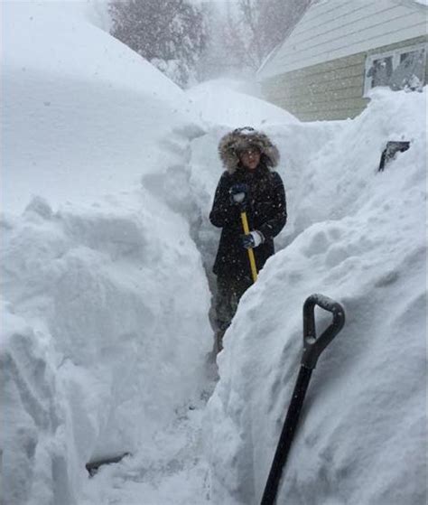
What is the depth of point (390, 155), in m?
3.258
